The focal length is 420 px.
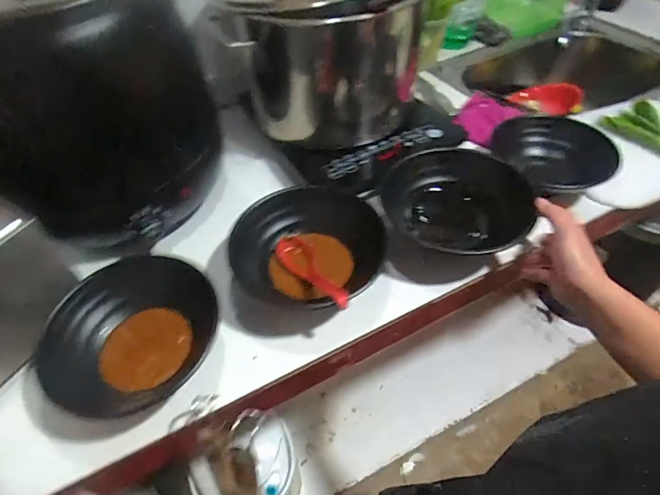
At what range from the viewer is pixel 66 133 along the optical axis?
0.455 m

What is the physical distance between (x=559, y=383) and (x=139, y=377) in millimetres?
1350

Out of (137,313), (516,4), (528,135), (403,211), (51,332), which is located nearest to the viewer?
(51,332)

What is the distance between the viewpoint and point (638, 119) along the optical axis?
0.718 meters

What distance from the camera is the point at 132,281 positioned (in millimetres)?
496

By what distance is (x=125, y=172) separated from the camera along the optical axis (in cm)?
50.7

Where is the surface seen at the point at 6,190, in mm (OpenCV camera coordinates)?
(-387, -68, 481)

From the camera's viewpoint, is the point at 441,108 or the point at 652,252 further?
the point at 652,252

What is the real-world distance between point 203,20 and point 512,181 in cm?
49.3

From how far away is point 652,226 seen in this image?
1.003m

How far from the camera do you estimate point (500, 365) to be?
1.359 m

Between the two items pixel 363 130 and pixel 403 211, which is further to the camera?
pixel 363 130

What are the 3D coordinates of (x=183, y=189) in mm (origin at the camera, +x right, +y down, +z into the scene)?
(-200, -79, 559)

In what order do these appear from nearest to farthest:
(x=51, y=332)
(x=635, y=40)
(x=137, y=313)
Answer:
(x=51, y=332) → (x=137, y=313) → (x=635, y=40)

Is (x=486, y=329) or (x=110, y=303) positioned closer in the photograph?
(x=110, y=303)

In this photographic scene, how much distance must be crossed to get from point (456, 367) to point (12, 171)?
1.274 metres

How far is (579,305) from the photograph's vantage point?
0.436 m

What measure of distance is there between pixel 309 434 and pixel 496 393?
584 mm

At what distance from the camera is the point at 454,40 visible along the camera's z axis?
0.946 metres

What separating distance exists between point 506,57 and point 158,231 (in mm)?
873

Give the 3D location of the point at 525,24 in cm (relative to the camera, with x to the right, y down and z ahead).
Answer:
(45.0, -51.5, 99.4)

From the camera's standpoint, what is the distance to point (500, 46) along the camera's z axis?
0.974 metres

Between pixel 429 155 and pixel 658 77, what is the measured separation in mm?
594
